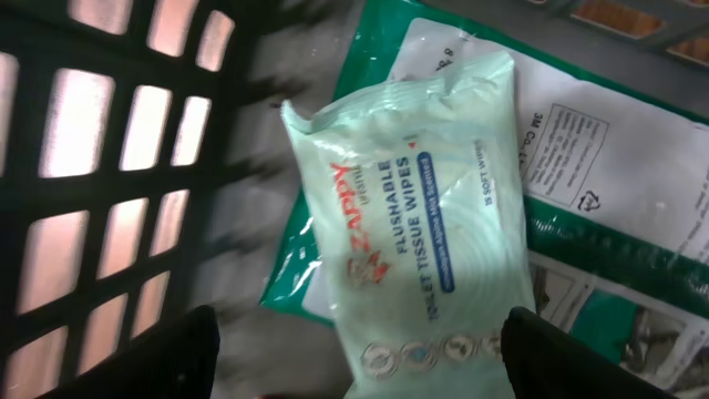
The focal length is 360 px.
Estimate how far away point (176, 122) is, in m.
0.117
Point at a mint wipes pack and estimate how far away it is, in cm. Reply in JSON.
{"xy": [407, 149], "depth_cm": 11.8}
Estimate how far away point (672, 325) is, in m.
0.145
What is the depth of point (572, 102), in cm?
13.4
